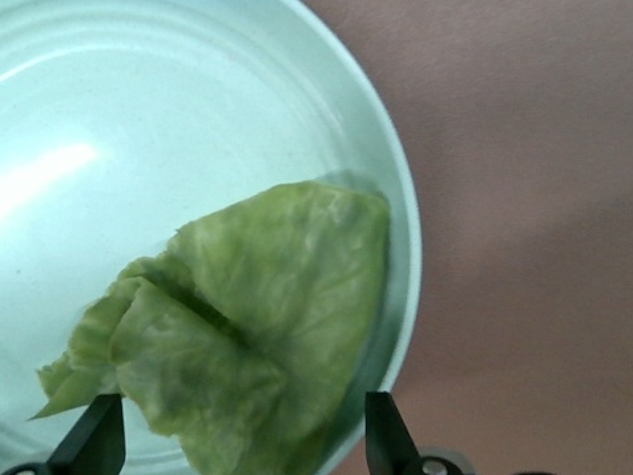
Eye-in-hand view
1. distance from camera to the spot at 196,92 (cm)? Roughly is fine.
16
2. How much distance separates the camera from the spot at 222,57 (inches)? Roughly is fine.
6
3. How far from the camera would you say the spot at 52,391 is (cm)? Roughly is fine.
17
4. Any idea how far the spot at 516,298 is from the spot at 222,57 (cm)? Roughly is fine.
13
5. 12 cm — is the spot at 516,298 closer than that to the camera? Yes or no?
no
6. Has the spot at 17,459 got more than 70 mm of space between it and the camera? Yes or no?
yes
